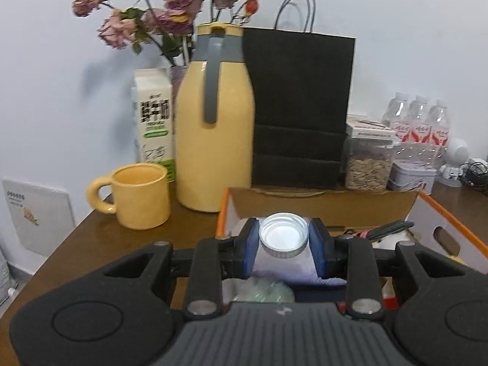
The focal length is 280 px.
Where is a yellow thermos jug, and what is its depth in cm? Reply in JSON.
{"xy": [213, 134], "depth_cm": 42.2}
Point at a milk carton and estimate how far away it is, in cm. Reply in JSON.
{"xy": [153, 119], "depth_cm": 49.8}
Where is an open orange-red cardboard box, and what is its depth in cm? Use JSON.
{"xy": [457, 226], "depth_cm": 33.9}
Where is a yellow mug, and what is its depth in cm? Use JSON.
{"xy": [138, 196], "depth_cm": 36.8}
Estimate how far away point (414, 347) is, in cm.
4.3
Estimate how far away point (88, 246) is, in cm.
32.0
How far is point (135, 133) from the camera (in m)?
0.512
